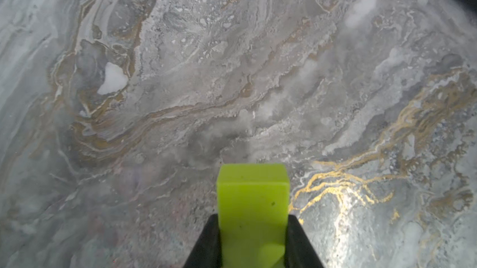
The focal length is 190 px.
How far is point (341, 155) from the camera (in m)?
0.122
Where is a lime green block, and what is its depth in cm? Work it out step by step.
Position in the image: (252, 185)
Endpoints: (220, 229), (285, 229)
Size in the image = 285 − 220 = 65 px
Actual size ≈ 2.8 cm
Distance from the camera = focal length × actual size / size in the image = 190 × 2.8 / 65 = 8.2 cm
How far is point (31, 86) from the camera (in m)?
0.123
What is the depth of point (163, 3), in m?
0.127
